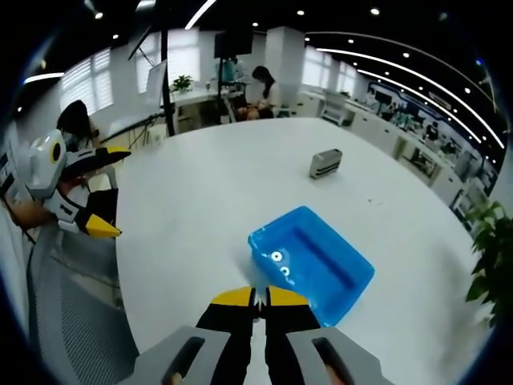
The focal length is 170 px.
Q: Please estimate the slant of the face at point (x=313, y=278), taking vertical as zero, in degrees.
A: 89
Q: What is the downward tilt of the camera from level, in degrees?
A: 40
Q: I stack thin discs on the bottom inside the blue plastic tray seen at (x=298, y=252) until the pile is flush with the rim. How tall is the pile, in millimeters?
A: 51
